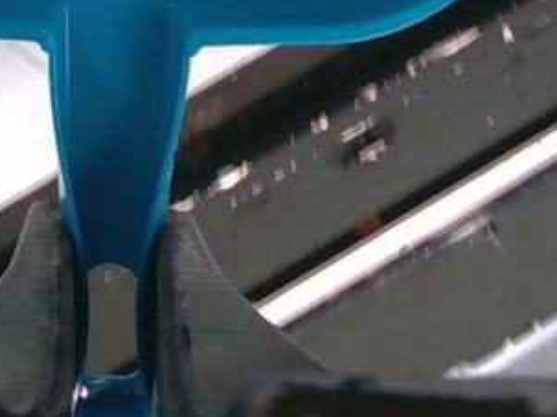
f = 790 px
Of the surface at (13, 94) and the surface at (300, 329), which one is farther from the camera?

The surface at (300, 329) is further.

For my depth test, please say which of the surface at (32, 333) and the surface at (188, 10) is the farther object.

The surface at (188, 10) sits farther back.

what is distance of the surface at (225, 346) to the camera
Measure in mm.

It's roughly 86 mm from the lens.

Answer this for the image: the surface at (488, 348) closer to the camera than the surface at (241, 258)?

No

